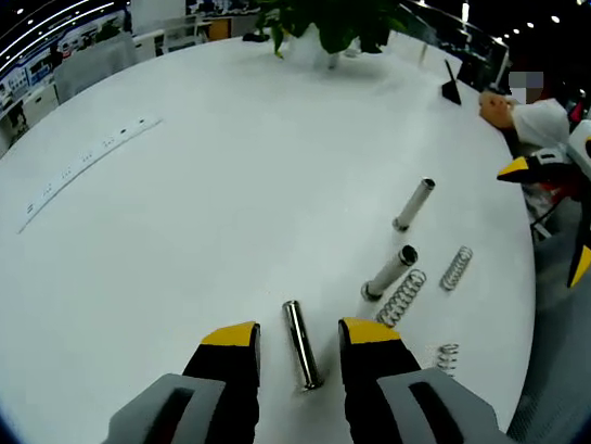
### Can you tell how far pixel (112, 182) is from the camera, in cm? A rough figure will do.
Roughly 20 centimeters

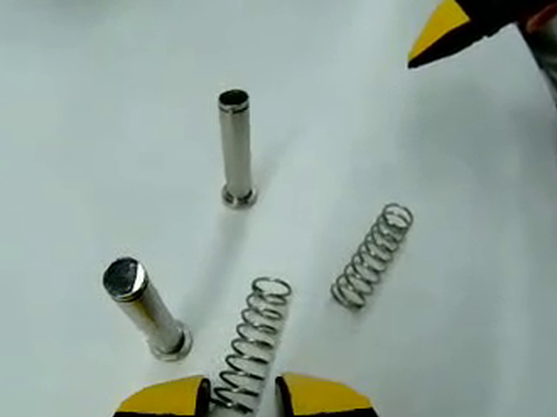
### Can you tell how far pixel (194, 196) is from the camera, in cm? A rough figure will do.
Roughly 17 centimeters

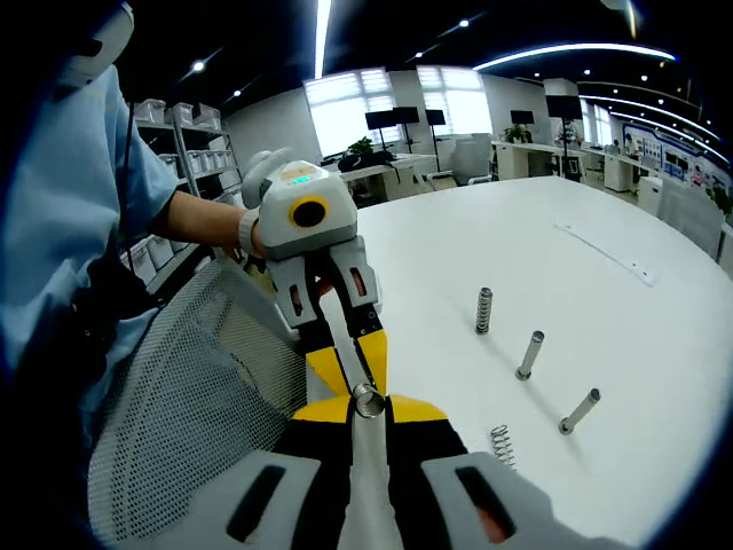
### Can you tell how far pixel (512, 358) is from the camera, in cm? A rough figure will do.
Roughly 22 centimeters

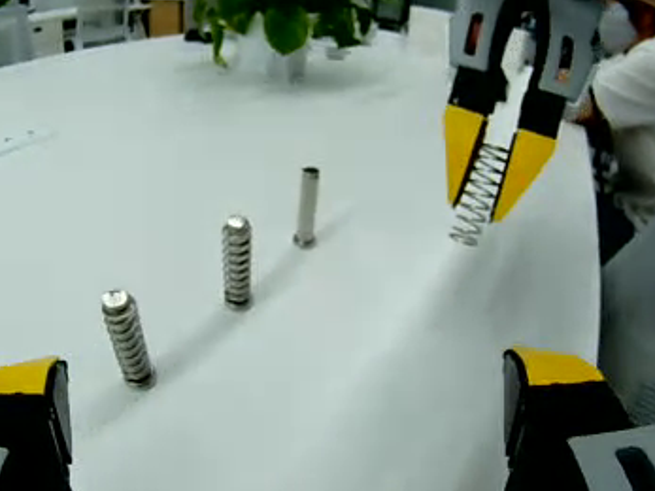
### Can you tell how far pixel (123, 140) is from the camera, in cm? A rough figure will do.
Roughly 40 centimeters

